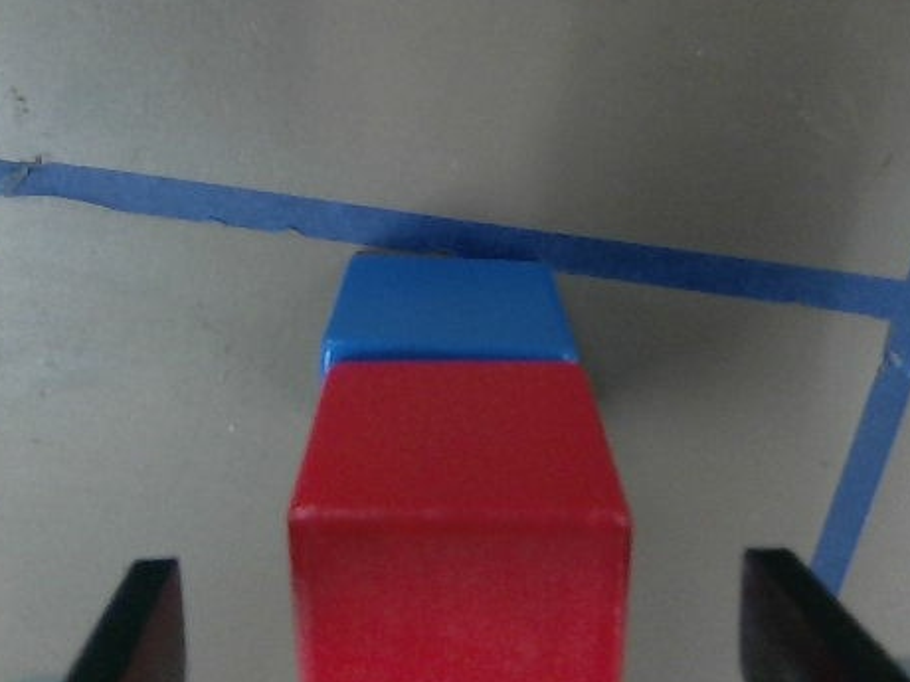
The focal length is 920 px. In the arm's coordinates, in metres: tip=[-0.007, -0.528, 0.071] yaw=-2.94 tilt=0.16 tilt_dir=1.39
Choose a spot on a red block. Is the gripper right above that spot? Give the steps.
Red block: at (459, 518)
Spot straight below the gripper: (455, 574)
Offset right in the image: about 0.000 m
Offset up in the image: about 0.025 m
Image right, in the arm's axes = (cos(yaw), sin(yaw)) = (cos(-2.94), sin(-2.94)) = (-0.980, -0.200)
Image up, in the arm's axes = (-sin(yaw), cos(yaw)) = (0.200, -0.980)
Move = offset right * image right + offset up * image up = 0.000 * (-0.980, -0.200) + 0.025 * (0.200, -0.980) = (0.005, -0.025) m
Goal = tip + move = (-0.007, -0.528) + (0.005, -0.025) = (-0.002, -0.553) m
Distance to move = sqrt(0.005^2 + (-0.025)^2) = 0.025 m
Lined up (within 0.02 m)? 0.025 >= 0.02, so no
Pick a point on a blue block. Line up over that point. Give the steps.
Blue block: at (404, 307)
Spot straight below the gripper: (455, 574)
Offset right in the image: about -0.010 m
Offset up in the image: about 0.036 m
Image right, in the arm's axes = (cos(yaw), sin(yaw)) = (cos(-2.94), sin(-2.94)) = (-0.980, -0.200)
Image up, in the arm's axes = (-sin(yaw), cos(yaw)) = (0.200, -0.980)
Move = offset right * image right + offset up * image up = -0.010 * (-0.980, -0.200) + 0.036 * (0.200, -0.980) = (0.017, -0.033) m
Goal = tip + move = (-0.007, -0.528) + (0.017, -0.033) = (0.010, -0.561) m
Distance to move = sqrt(0.017^2 + (-0.033)^2) = 0.037 m
Lined up before moving (within 0.02 m)? 0.037 >= 0.02, so no
